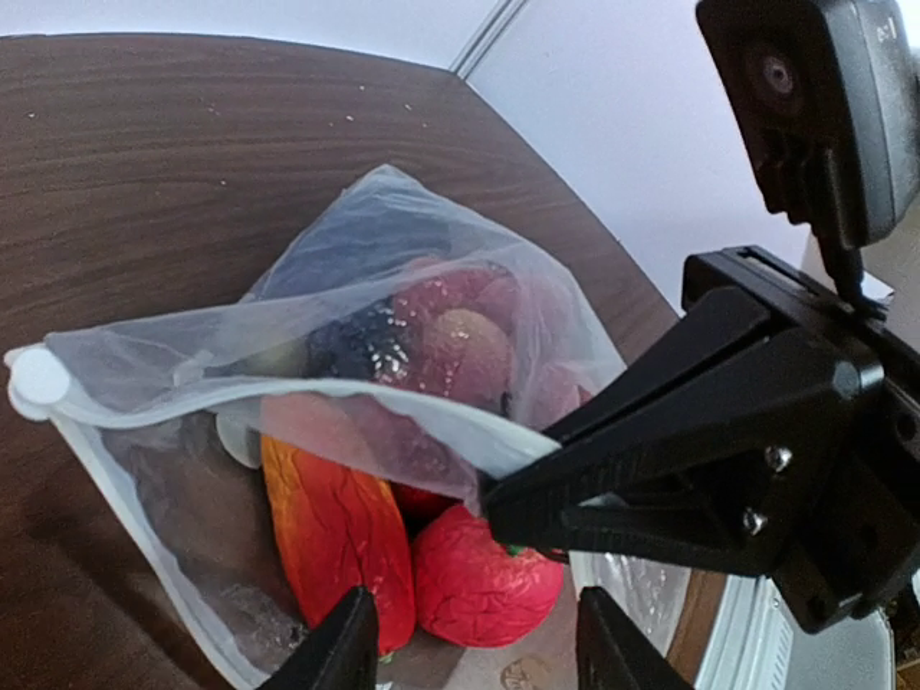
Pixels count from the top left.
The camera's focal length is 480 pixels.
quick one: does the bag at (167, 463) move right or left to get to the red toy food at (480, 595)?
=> right
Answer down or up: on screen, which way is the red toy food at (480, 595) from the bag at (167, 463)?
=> down
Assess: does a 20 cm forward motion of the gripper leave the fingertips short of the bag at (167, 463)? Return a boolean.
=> False
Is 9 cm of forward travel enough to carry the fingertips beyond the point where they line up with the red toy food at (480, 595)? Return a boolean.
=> True
